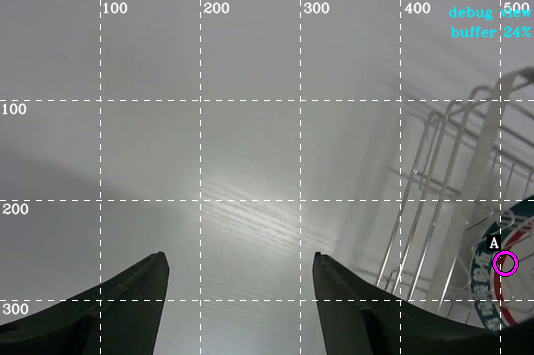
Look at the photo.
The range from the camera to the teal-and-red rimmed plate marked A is 39 centimetres.
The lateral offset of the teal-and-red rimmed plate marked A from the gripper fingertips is 29 centimetres right.
